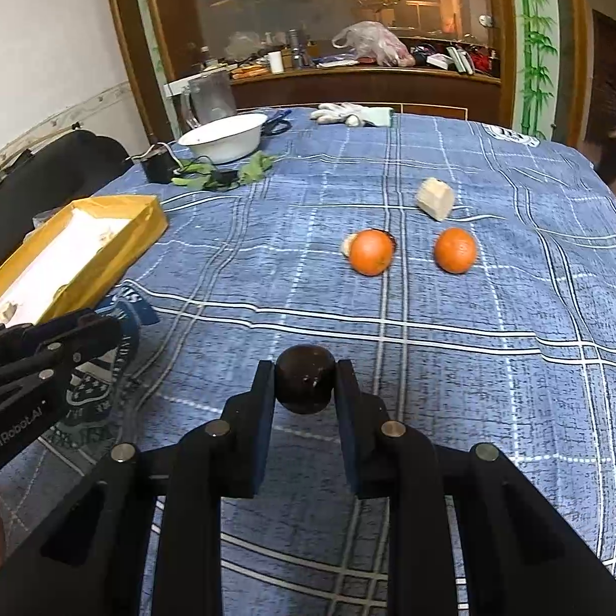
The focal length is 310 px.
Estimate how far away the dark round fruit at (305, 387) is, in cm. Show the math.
True size: about 2.7 cm
Edges: (305, 344), (305, 414)
Size in pixels = 414 - 344 = 70 px
Distance = focal length * true size / size in pixels = 310 * 2.7 / 70 = 12.0 cm
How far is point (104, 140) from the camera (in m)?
1.034
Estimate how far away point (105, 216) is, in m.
0.382
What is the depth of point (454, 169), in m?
0.357
